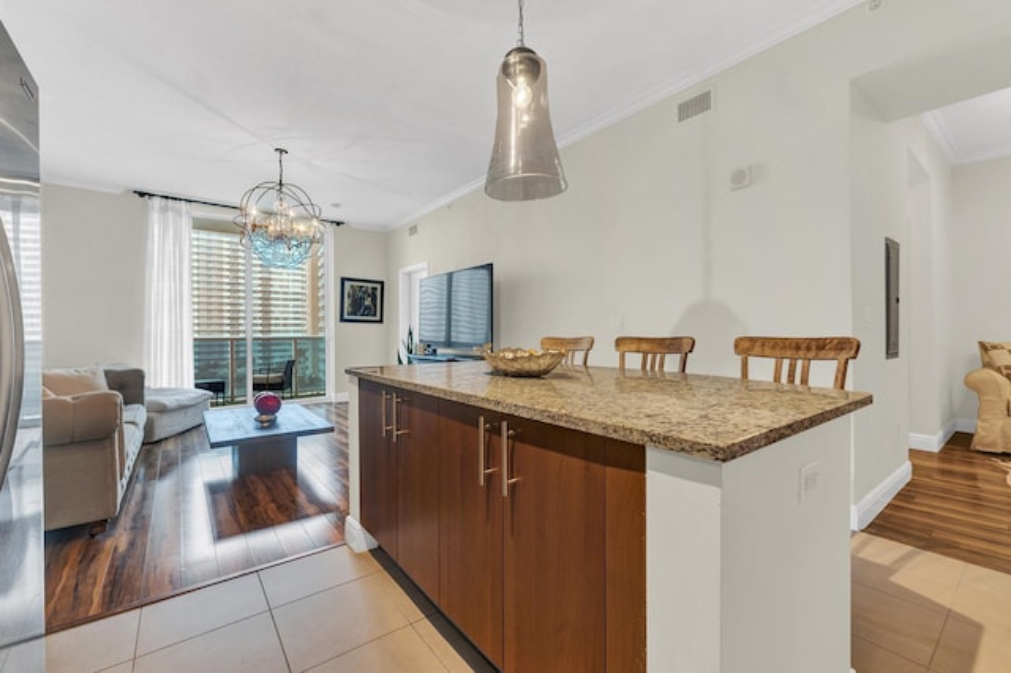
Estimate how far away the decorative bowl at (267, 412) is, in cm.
336.1
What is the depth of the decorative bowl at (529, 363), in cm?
165.8
